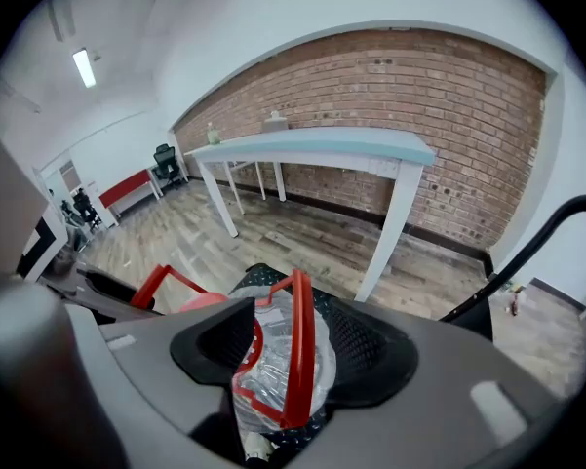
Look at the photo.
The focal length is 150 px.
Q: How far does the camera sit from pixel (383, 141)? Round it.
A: 0.3 metres
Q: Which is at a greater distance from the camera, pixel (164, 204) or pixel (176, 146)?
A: pixel (176, 146)
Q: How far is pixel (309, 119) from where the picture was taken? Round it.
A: 1.0 metres
